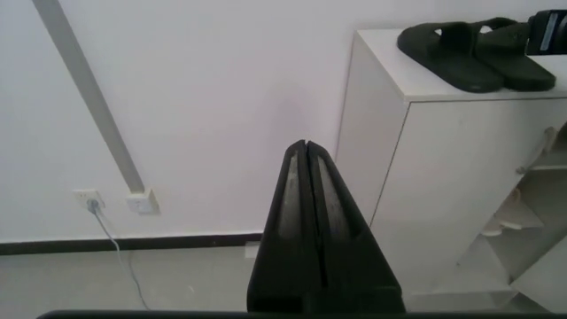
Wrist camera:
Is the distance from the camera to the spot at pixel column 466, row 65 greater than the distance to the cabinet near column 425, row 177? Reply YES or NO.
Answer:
NO
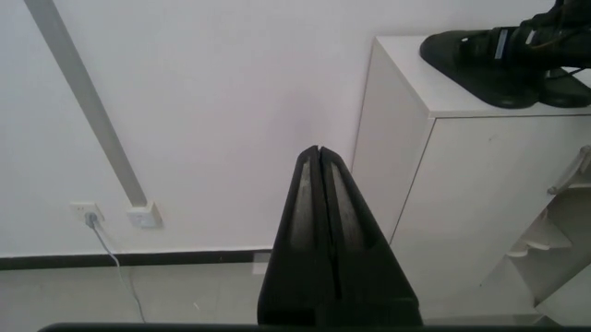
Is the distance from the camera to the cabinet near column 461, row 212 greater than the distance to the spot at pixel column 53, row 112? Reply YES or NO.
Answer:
NO
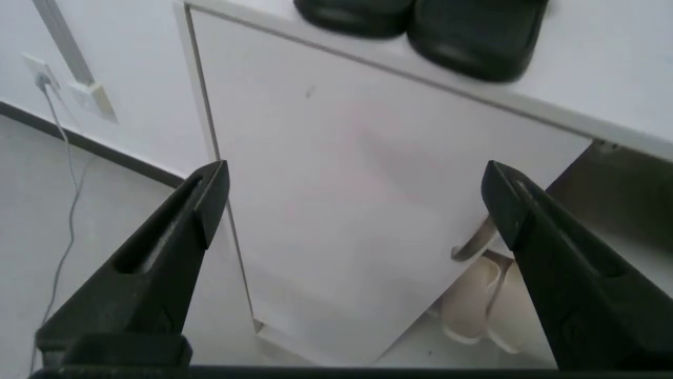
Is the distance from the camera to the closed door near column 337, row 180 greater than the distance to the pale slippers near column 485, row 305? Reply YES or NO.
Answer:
NO
